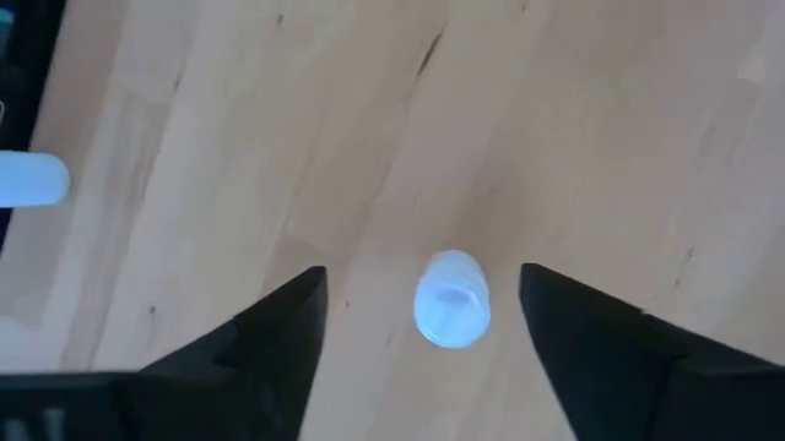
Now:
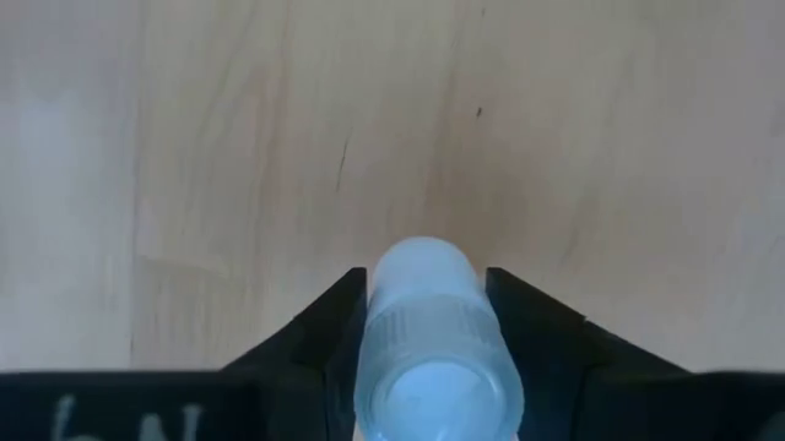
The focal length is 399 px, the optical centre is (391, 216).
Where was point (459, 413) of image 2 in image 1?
[454, 318]
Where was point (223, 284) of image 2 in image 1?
[328, 257]
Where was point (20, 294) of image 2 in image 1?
[207, 237]
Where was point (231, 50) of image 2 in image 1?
[370, 130]
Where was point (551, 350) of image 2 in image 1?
on the gripper
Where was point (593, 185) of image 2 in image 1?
[554, 246]
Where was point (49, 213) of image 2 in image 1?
[241, 194]
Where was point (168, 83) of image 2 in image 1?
[331, 140]
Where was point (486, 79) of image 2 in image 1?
[504, 174]
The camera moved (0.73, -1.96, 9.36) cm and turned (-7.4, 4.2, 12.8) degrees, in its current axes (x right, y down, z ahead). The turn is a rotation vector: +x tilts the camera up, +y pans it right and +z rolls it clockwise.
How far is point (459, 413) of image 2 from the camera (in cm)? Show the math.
In image 1: (454, 318)
Lens distortion: small
Without the rotation = (454, 318) rotated by (7.4, -4.2, -12.8) degrees = (438, 252)
Parallax in y = 252 - 413 = -161 px
Pixels from centre = 252 - 216 = 36 px
Depth = (focal length * move down - pixels from centre * move ahead) / parallax = (399 * (-1.96) - 36 * 9.36) / (-161) = (-782.04 - 336.96) / (-161) = -1119 / (-161) = 7.0 cm
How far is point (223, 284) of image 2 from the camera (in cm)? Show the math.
In image 1: (328, 257)
Lens distortion: small
Without the rotation = (328, 257) rotated by (7.4, -4.2, -12.8) degrees = (303, 222)
Parallax in x = 303 - 223 = 80 px
Pixels from centre = 303 - 391 = -88 px
Depth = (focal length * move right - pixels from centre * move ahead) / parallax = (399 * 0.73 - (-88) * 9.36) / 80 = (291.27 - (-823.68)) / 80 = 1114.95 / 80 = 13.9 cm
